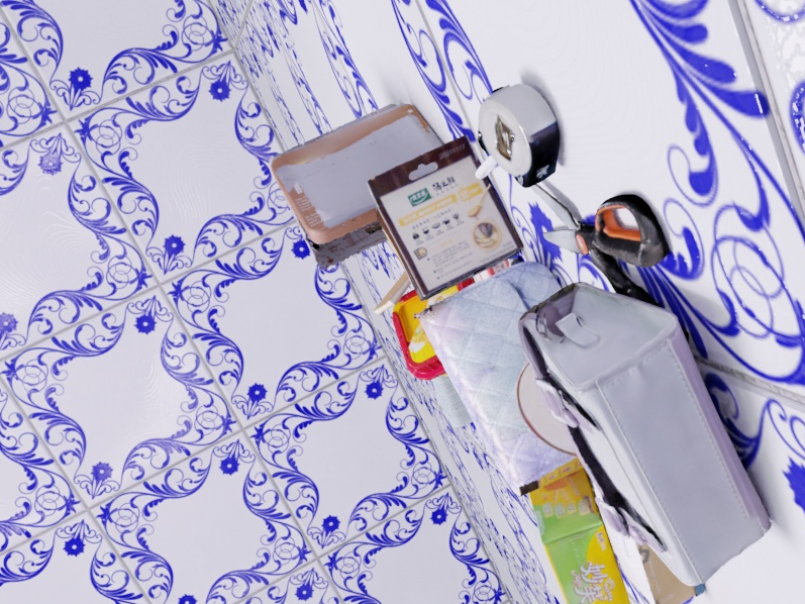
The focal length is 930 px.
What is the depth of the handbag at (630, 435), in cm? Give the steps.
Opposite edges: (570, 284), (714, 573)
True size across the view ≈ 23.8 cm
Apparent size = sqrt((714 - 570)^2 + (573 - 284)^2) = 323 px
Distance = focal length * true size / apparent size = 930 * 23.8 / 323 = 68.5 cm
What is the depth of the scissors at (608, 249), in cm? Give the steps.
Opposite edges: (545, 237), (666, 237)
True size across the view ≈ 9.3 cm
Apparent size = 666 - 545 = 121 px
Distance = focal length * true size / apparent size = 930 * 9.3 / 121 = 71.5 cm
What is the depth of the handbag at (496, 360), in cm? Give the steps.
Opposite edges: (478, 281), (572, 459)
True size across the view ≈ 19.1 cm
Apparent size = sqrt((572 - 478)^2 + (459 - 281)^2) = 201 px
Distance = focal length * true size / apparent size = 930 * 19.1 / 201 = 88.4 cm
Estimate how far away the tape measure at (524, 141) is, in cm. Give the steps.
Opposite edges: (524, 84), (524, 187)
True size across the view ≈ 7.8 cm
Apparent size = 187 - 84 = 103 px
Distance = focal length * true size / apparent size = 930 * 7.8 / 103 = 70.4 cm
